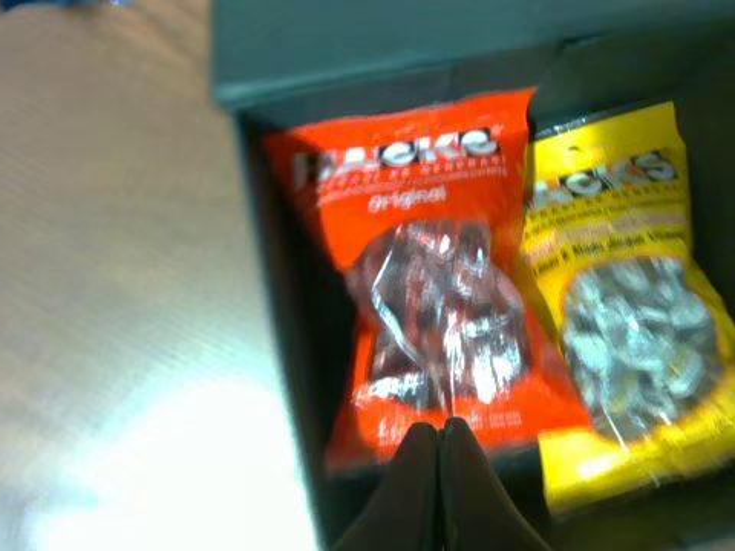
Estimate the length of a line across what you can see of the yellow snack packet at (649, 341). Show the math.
Actual size ≈ 16.1 cm
Opposite edges: (589, 124), (687, 475)
Size in pixels = √((687 - 589)² + (475 - 124)²) = 364 px
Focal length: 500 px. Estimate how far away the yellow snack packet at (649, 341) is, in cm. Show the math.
Depth = focal length × actual size / size in pixels = 500 × 16.1 / 364 = 22.1 cm
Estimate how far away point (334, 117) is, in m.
0.188
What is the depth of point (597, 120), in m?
0.240
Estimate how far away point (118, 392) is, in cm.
23.0
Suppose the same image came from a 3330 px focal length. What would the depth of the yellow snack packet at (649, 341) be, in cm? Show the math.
Depth = focal length × actual size / size in pixels = 3330 × 16.1 / 364 = 147.3 cm
